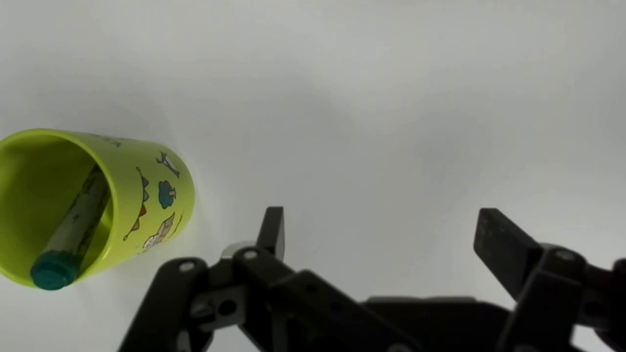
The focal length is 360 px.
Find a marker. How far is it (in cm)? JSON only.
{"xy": [78, 225], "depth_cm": 20.1}
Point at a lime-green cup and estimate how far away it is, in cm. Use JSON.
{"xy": [151, 195], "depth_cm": 22.0}
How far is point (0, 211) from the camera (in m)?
0.207
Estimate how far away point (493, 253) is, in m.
0.145
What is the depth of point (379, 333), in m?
0.074
